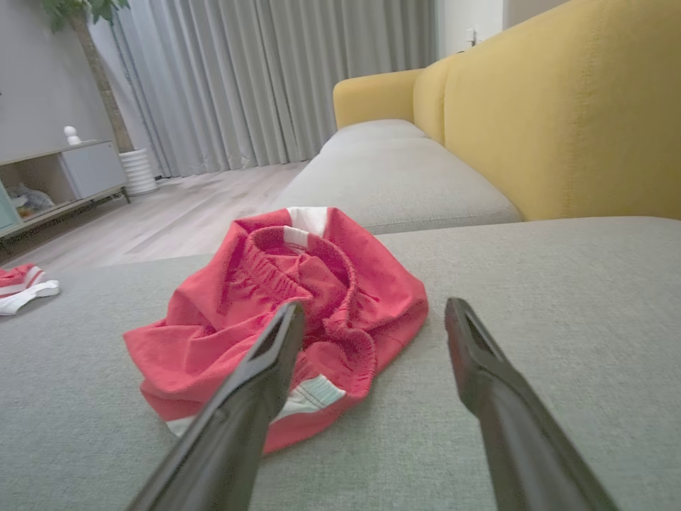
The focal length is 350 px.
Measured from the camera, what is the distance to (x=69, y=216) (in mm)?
2891

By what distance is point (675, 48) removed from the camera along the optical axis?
17.97 inches

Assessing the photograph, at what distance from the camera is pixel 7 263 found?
79.04 inches

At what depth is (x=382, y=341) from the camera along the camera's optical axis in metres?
0.244

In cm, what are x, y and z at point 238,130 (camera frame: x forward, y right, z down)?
(381.1, -103.9, -127.5)

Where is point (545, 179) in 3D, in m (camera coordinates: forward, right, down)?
(0.609, 0.368, -0.137)

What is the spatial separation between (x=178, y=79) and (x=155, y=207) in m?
1.646

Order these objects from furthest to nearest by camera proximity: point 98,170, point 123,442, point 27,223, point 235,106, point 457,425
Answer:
point 235,106 > point 98,170 > point 27,223 > point 123,442 > point 457,425

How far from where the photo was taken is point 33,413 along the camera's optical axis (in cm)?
26.2

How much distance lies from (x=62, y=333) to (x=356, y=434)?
32.7 cm

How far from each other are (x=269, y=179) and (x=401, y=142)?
6.302 feet

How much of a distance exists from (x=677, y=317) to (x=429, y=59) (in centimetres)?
375.7

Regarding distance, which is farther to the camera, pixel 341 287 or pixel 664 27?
pixel 664 27

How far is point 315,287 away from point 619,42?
57.3cm

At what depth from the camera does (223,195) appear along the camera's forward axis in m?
2.774

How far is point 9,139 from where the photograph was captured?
2.446m

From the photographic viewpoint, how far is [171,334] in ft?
0.724

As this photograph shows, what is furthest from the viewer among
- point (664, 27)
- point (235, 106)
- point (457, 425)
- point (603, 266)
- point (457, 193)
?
point (235, 106)

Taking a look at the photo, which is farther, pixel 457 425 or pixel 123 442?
pixel 123 442

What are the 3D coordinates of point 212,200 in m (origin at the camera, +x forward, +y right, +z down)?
(2.681, -0.928, -0.396)

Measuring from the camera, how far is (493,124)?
0.872m

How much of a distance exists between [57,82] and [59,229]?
1209 mm

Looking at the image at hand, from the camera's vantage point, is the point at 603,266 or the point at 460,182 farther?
the point at 460,182
